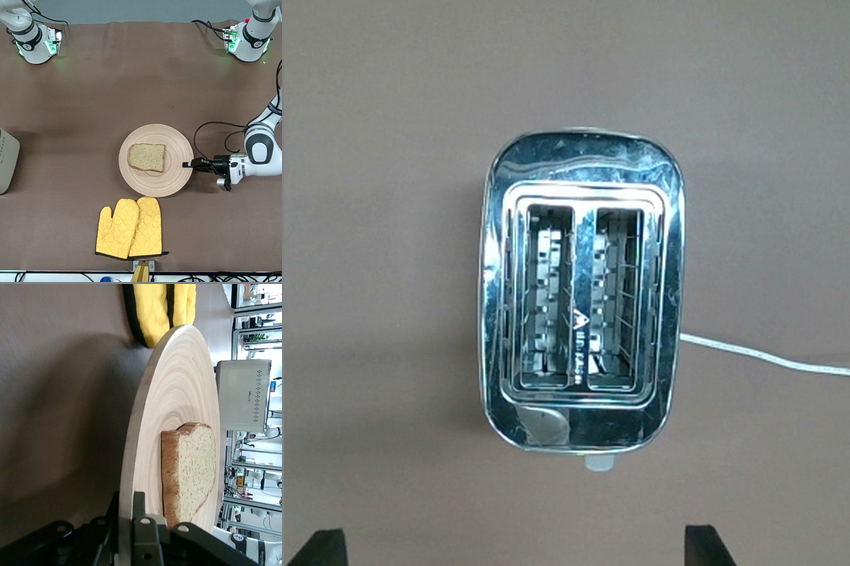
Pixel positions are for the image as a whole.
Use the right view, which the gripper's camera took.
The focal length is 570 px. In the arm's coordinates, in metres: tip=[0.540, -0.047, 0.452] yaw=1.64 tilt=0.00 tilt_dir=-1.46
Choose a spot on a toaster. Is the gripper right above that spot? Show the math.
Toaster: at (583, 308)
Spot straight below the gripper: (538, 361)
Error right in the image: about 0.035 m
Error up in the image: about 0.043 m
Image right, in the arm's axes = (cos(yaw), sin(yaw)) = (cos(1.64), sin(1.64)) = (-0.069, 0.998)
Image up, in the arm's axes = (-sin(yaw), cos(yaw)) = (-0.998, -0.069)
Move = error right * image right + error up * image up = 0.035 * (-0.069, 0.998) + 0.043 * (-0.998, -0.069) = (-0.045, 0.032) m
Target = tip + move = (0.540, -0.047) + (-0.045, 0.032) = (0.495, -0.015) m
Length of the move = sqrt((-0.045)^2 + 0.032^2) = 0.055 m
Lined up (within 0.02 m)? 0.055 >= 0.02, so no
